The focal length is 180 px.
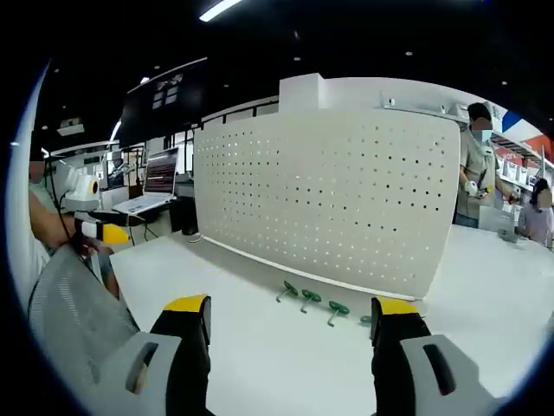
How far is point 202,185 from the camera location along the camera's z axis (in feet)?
1.806

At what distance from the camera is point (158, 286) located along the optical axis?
32.8 cm

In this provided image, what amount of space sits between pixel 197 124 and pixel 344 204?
25.25 inches

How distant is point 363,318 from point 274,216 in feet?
0.956

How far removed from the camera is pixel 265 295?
0.348 meters

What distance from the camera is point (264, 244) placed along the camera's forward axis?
0.466 metres

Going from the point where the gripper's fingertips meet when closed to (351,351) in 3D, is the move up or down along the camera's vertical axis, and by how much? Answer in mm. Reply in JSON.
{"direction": "down", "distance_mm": 157}

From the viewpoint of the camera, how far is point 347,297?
34.1 centimetres

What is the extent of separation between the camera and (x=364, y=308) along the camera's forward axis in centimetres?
30.2

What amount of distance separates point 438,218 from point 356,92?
287.9cm

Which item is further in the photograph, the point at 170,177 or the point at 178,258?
the point at 170,177

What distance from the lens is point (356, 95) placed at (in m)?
2.281

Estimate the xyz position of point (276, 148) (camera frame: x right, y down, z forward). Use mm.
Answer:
(-22, -141, 385)

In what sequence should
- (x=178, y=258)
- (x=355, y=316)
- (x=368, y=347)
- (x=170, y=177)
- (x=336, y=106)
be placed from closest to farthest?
(x=368, y=347) < (x=355, y=316) < (x=178, y=258) < (x=170, y=177) < (x=336, y=106)

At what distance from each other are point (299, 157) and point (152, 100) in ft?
2.776

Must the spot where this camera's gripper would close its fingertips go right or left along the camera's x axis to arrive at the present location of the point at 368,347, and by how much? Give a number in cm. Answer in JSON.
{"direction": "right", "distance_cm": 11.8}

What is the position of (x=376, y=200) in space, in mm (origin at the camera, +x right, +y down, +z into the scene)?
(165, -22, 307)

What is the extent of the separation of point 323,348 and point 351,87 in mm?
3153

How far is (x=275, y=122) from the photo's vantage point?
14.59 inches

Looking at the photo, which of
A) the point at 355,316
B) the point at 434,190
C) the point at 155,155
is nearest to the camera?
the point at 434,190

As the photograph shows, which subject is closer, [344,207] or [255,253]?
[344,207]

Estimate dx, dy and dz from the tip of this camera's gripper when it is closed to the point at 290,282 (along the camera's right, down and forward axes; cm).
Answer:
(-0.3, 10.4, 26.9)

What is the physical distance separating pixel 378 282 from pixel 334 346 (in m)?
0.175

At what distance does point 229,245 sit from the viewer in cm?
54.1

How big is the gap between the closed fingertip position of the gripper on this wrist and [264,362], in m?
0.177

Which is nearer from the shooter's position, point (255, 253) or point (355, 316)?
point (355, 316)

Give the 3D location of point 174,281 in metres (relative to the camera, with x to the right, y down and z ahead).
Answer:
(-0.270, 0.165, 0.359)
